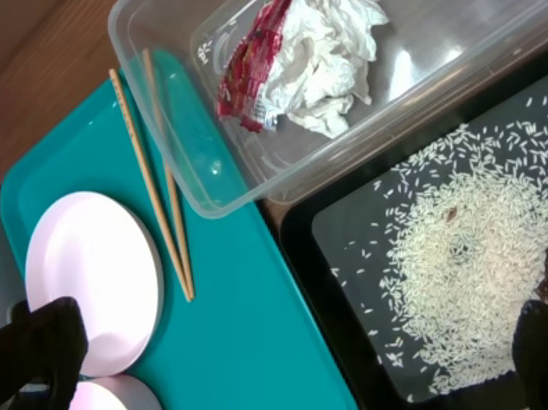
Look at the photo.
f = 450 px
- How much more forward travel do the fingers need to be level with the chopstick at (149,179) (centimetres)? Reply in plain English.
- Projected onto the approach axis, the distance from the fingertips to the chopstick at (149,179) comes to 31.5 cm.
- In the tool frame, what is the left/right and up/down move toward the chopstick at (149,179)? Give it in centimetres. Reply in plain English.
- Aligning the claw with the chopstick at (149,179) in the end effector's frame takes 14.5 cm to the left and 12.8 cm down.
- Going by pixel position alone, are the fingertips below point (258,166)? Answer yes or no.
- Yes.
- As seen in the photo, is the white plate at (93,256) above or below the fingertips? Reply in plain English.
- In the photo, the white plate at (93,256) is above the fingertips.
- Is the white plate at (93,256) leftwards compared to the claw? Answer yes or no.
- Yes
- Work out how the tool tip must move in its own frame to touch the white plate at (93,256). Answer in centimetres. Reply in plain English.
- In the tool frame, the offset from the fingertips to the white plate at (93,256) is 21.8 cm to the left, 22.1 cm down and 31.5 cm forward.
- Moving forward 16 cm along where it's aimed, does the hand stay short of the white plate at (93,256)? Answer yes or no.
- Yes
